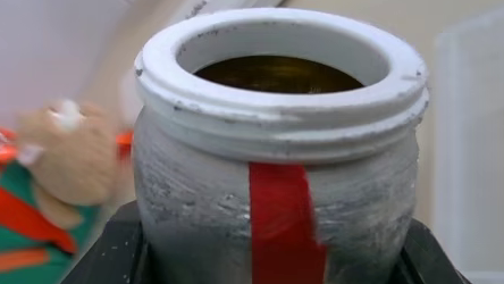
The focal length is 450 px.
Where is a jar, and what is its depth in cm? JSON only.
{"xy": [276, 150], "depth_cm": 5.4}
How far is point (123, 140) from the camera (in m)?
0.36
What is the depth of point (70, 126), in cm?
35.1
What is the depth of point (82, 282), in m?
0.07
